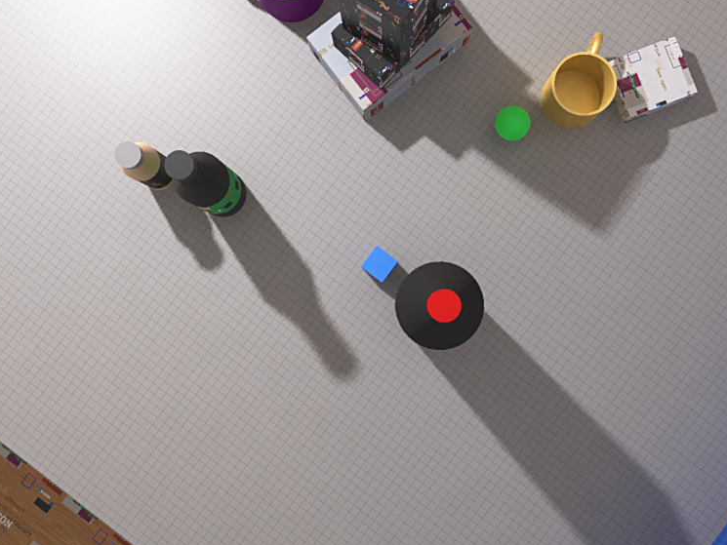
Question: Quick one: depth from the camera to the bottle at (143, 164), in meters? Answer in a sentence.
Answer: Relative to the camera, the bottle at (143, 164) sits at a depth of 1.000 m.

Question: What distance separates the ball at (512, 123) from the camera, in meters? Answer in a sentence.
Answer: Along the camera's viewing axis, the ball at (512, 123) is 1.063 m out.

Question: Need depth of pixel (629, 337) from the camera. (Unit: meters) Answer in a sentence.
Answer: Seen from the camera, pixel (629, 337) lies at a depth of 1.090 m.

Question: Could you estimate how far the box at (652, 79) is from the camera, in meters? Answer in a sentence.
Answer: In this image, the depth of the box at (652, 79) is roughly 1.071 m.

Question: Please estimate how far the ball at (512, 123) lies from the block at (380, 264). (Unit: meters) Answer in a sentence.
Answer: Between the ball at (512, 123) and the block at (380, 264), the distance is 0.235 m.

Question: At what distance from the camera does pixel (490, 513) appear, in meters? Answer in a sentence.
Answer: Along the camera's viewing axis, pixel (490, 513) is 1.088 m out.

